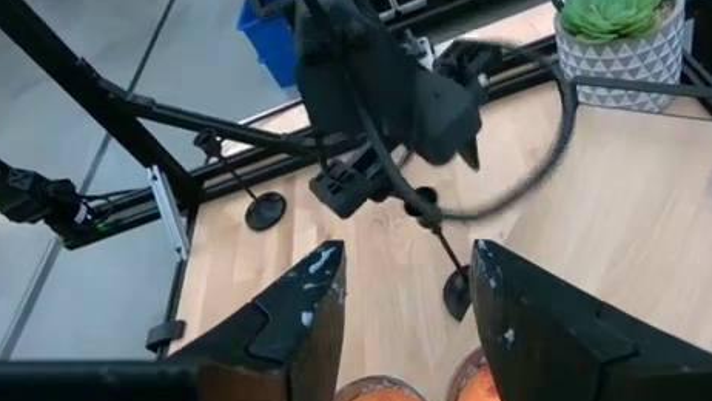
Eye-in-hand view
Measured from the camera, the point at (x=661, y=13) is 51.1 cm away.
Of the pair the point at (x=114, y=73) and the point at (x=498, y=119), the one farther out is the point at (x=114, y=73).
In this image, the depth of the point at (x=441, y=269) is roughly 58.6 cm.
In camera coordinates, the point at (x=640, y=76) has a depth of 54.0 cm.
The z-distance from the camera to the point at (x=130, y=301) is 199.5 cm.
